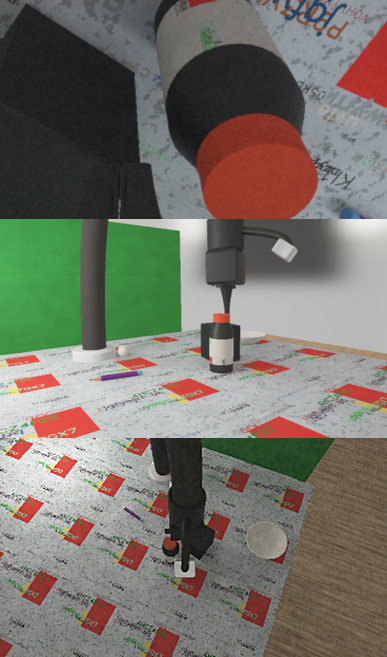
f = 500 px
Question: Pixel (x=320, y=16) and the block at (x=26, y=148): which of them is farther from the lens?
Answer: pixel (x=320, y=16)

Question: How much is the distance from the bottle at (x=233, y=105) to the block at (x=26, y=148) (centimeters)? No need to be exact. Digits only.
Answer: 6

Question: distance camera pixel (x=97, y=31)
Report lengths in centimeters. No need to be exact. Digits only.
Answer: 21

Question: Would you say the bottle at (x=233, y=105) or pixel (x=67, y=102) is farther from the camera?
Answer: pixel (x=67, y=102)

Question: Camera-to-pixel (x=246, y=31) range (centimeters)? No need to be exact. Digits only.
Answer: 16

